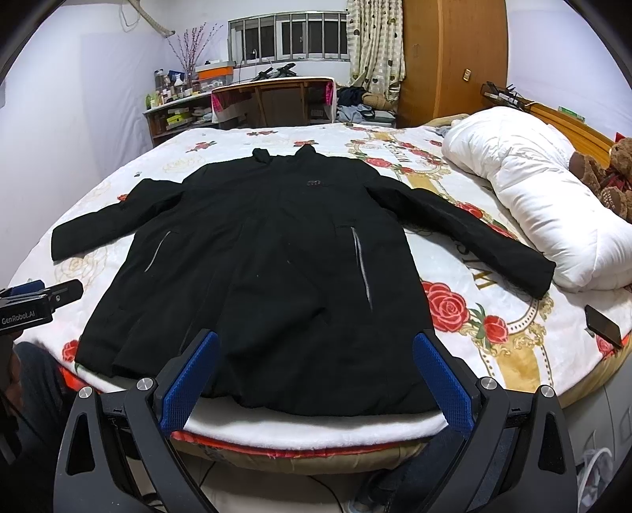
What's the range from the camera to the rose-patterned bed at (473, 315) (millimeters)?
~315 millimeters

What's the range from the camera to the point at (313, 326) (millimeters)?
~254 millimeters

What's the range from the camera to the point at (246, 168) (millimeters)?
~597 millimeters

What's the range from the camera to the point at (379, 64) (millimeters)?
~1449 millimeters

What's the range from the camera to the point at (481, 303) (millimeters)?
~331 millimeters

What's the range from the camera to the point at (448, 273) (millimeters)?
~384 millimeters

